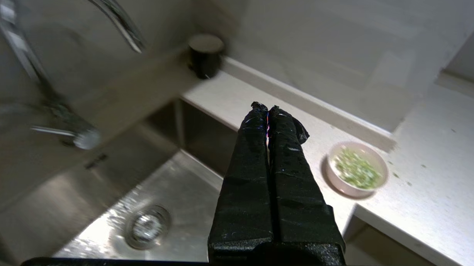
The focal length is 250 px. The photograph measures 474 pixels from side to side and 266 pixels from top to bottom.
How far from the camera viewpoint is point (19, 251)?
19.89 inches

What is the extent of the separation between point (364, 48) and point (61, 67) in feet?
2.01

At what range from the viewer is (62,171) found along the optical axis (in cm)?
50.1

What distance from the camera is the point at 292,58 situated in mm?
610

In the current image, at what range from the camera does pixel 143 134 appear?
0.63 m

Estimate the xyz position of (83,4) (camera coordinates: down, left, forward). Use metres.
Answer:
(-0.248, 0.295, 0.485)

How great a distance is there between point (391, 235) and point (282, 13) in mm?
516

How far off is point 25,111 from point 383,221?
28.45 inches

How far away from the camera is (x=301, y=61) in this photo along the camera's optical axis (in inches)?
23.67

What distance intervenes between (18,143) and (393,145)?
2.603ft

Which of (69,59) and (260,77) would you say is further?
(260,77)

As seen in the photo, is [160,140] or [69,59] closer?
[69,59]

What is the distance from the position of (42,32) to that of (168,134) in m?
0.35

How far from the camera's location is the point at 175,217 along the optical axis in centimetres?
66.5

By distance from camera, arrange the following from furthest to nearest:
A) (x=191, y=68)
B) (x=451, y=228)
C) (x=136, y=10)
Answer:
(x=191, y=68) → (x=136, y=10) → (x=451, y=228)

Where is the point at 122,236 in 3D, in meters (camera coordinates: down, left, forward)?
(0.259, 0.283, 0.621)

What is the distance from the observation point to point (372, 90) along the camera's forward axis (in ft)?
1.77

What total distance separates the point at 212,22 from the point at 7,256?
692 millimetres

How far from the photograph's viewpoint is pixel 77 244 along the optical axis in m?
0.60

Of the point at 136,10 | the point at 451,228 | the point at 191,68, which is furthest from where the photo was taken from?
the point at 191,68

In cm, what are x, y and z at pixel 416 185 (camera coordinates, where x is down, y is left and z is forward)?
(11.4, -38.5, 52.6)

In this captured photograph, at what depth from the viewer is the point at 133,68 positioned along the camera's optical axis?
654 millimetres
